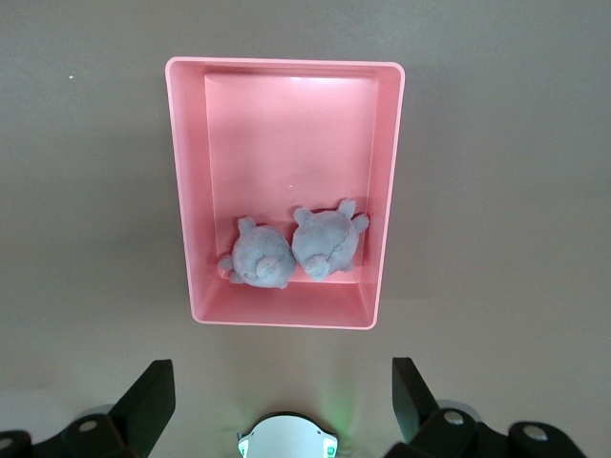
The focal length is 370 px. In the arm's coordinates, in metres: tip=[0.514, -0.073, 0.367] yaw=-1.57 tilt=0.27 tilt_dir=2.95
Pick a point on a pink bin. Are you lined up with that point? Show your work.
Pink bin: pixel (274, 135)
Going straight down, the gripper lands at: (311, 174)
Gap right in the picture ~ -0.049 m
Gap up in the picture ~ 0.052 m
Picture right, in the arm's axes = (cos(yaw), sin(yaw)) = (cos(-1.57), sin(-1.57)) = (0.001, -1.000)
Picture up, in the arm's axes = (-sin(yaw), cos(yaw)) = (1.000, 0.001)
Move = gap right * picture right + gap up * picture up = -0.049 * (0.001, -1.000) + 0.052 * (1.000, 0.001) = (0.052, 0.049) m
New position = tip + move = (0.514, -0.073) + (0.052, 0.049) = (0.566, -0.024) m
Distance to move = sqrt(0.052**2 + 0.049**2) = 0.071 m
Lined up (within 0.02 m)? 0.071 >= 0.02, so no
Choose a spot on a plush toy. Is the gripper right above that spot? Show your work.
Plush toy: pixel (326, 239)
Going straight down, the gripper lands at: (311, 174)
Gap right in the picture ~ 0.020 m
Gap up in the picture ~ -0.069 m
Picture right, in the arm's axes = (cos(yaw), sin(yaw)) = (cos(-1.57), sin(-1.57)) = (0.001, -1.000)
Picture up, in the arm's axes = (-sin(yaw), cos(yaw)) = (1.000, 0.001)
Move = gap right * picture right + gap up * picture up = 0.020 * (0.001, -1.000) + (-0.069) * (1.000, 0.001) = (-0.069, -0.020) m
New position = tip + move = (0.514, -0.073) + (-0.069, -0.020) = (0.445, -0.093) m
Distance to move = sqrt((-0.069)**2 + (-0.020)**2) = 0.072 m
Lined up (within 0.02 m)? 0.072 >= 0.02, so no
